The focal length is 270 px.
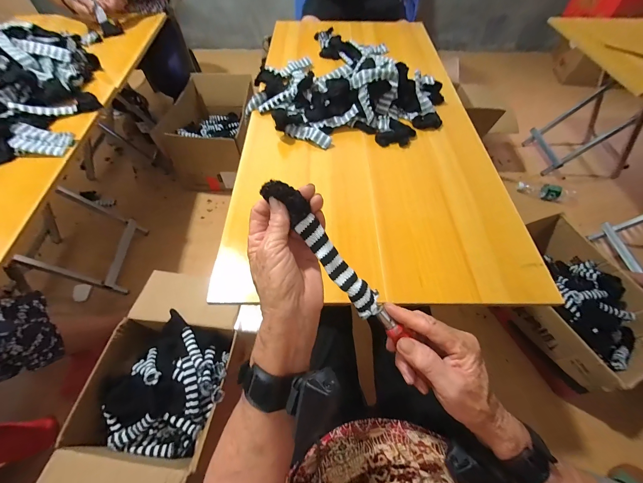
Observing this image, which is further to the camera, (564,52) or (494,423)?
(564,52)

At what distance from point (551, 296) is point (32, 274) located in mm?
1467

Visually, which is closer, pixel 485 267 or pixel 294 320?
pixel 294 320

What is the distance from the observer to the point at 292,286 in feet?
0.805

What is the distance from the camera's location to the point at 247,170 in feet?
2.013

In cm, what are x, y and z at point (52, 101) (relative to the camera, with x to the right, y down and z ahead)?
(-74.3, -38.7, 74.8)

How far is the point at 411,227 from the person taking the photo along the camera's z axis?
0.541 metres

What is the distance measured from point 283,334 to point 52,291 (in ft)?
3.836

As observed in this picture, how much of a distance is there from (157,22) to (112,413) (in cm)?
136.7

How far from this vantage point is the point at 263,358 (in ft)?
0.809

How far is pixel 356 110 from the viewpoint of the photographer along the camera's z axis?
686 mm

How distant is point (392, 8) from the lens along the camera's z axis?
1.173 metres

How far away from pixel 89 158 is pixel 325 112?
1211 millimetres

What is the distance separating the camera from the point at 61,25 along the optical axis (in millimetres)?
1085

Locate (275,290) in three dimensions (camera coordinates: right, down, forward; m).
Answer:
(-0.041, 0.043, 0.239)

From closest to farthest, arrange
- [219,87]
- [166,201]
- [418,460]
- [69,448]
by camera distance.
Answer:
[418,460]
[69,448]
[166,201]
[219,87]

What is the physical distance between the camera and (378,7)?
1150 millimetres

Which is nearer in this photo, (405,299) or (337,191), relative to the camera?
(405,299)

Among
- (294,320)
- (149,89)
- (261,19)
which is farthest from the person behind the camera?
(261,19)

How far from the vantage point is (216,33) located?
6.448ft

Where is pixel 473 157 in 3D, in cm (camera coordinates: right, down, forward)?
(36.2, -19.9, 64.6)

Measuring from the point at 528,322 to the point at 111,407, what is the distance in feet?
3.751

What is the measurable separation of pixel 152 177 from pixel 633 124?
2.119 meters
